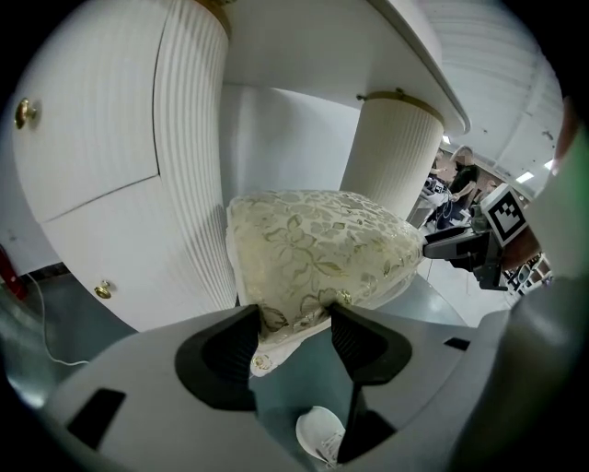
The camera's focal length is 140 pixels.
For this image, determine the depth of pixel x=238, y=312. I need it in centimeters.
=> 7.5 cm
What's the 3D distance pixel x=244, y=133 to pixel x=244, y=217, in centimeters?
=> 52.5 cm
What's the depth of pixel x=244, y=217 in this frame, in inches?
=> 5.2 in
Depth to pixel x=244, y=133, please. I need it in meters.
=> 0.455 m
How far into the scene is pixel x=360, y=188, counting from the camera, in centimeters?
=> 39.7 cm
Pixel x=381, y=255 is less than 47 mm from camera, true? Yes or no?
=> no
